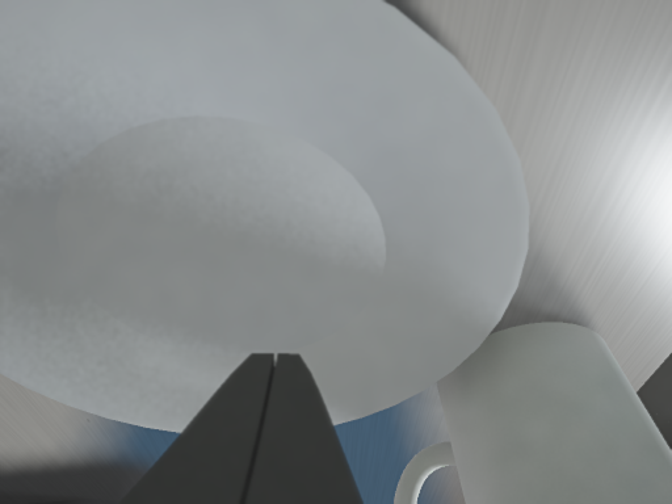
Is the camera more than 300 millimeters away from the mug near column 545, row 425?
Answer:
No.
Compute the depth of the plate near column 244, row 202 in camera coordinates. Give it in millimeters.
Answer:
Around 130 millimeters.
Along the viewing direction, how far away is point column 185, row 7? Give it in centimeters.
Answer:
Around 8.5 centimeters.
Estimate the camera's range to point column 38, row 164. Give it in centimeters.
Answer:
Around 11.6 centimeters.
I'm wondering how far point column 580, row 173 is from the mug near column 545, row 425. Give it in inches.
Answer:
Around 3.4 inches.
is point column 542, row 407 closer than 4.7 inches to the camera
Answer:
No.
